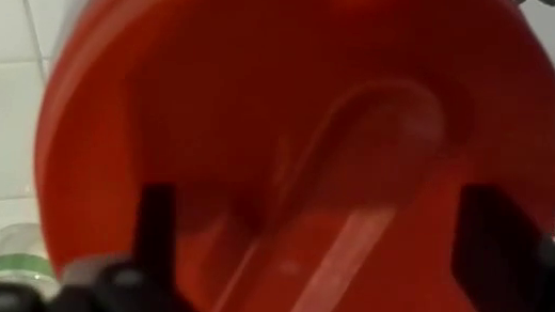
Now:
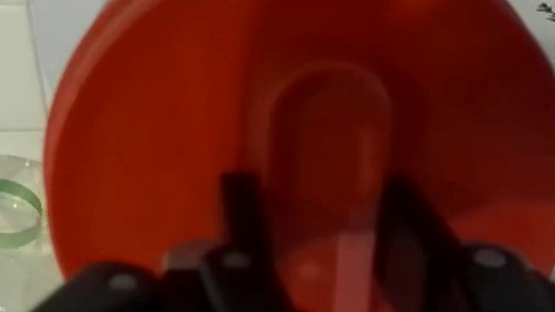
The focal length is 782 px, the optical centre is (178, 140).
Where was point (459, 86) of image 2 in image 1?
moved
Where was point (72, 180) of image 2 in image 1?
moved
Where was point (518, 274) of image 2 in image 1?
on the gripper
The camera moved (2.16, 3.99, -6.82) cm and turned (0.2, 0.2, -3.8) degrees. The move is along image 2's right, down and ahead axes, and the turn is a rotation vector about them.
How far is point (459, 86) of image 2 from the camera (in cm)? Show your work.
In image 1: it moved, so can't triangulate
Depth ≈ 15.5 cm
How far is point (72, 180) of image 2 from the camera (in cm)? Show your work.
In image 1: it moved, so can't triangulate
Depth ≈ 15.9 cm
